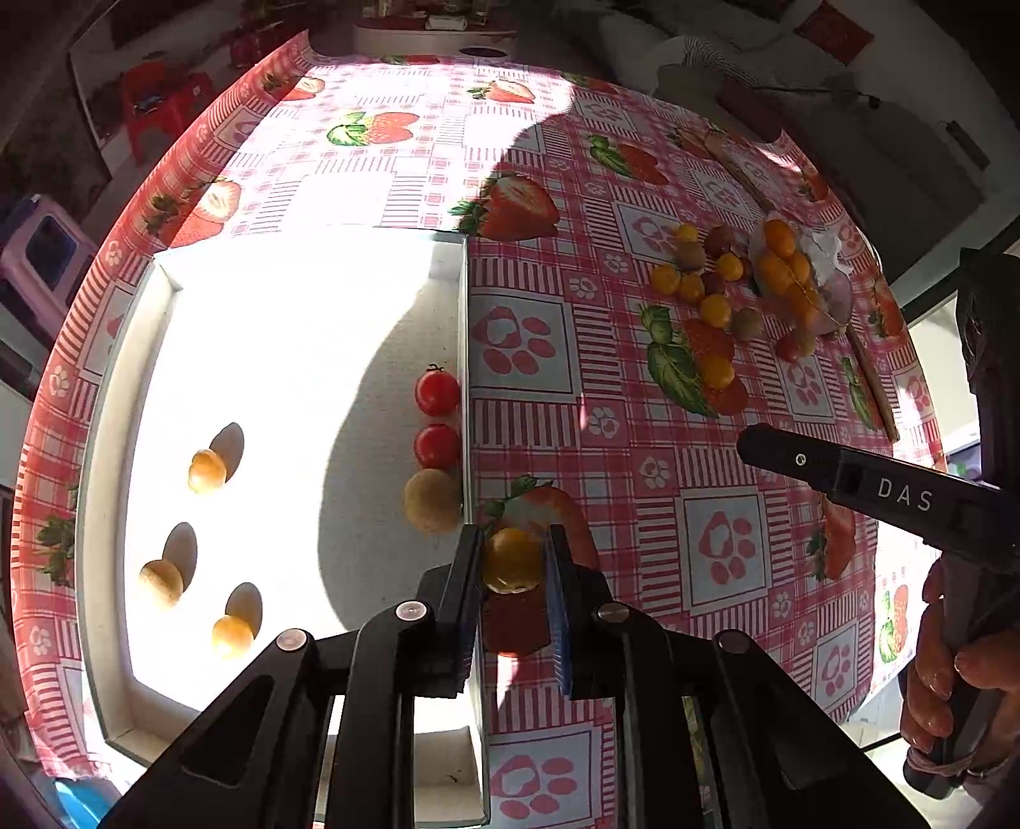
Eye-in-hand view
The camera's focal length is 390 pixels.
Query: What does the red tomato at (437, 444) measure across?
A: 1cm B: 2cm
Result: B
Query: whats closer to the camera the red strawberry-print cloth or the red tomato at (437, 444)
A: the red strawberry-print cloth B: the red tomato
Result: B
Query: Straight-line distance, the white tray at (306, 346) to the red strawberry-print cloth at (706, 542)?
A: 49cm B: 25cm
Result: B
